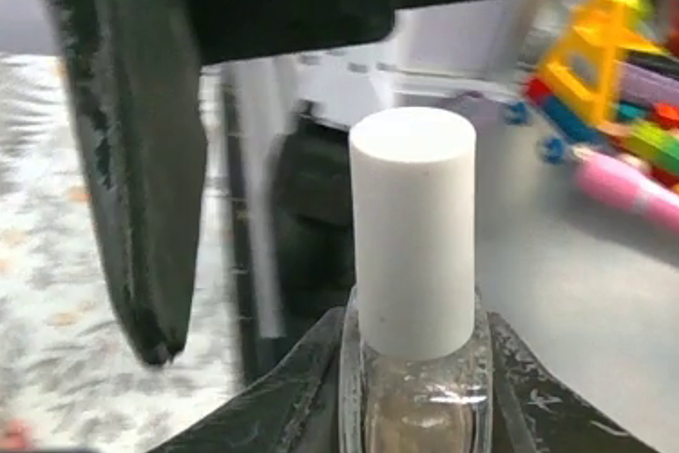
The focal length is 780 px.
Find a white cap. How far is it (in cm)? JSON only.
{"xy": [410, 142], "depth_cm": 9.2}
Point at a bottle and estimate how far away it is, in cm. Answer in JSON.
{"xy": [415, 350], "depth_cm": 10.3}
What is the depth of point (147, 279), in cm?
9.1
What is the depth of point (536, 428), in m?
0.089
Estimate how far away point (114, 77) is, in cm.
9.3
